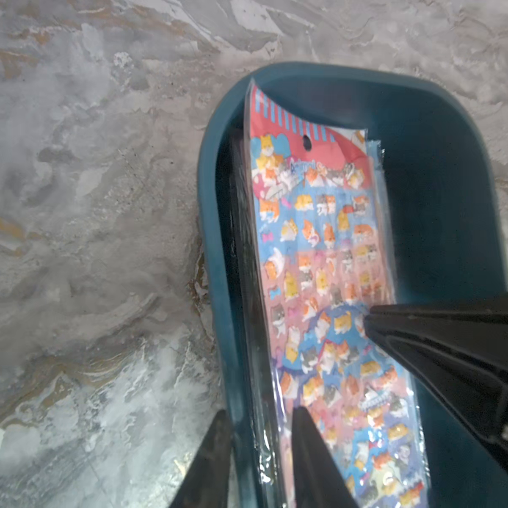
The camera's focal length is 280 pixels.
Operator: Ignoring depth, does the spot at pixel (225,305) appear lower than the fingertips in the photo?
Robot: No
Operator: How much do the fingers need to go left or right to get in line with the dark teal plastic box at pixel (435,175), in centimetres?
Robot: Right: 9.9 cm
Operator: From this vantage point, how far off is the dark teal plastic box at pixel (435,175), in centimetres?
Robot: ~16.3 cm
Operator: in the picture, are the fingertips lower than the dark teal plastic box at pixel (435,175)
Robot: Yes
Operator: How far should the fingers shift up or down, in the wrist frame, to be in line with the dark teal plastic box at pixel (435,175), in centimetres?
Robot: Up: 5.5 cm
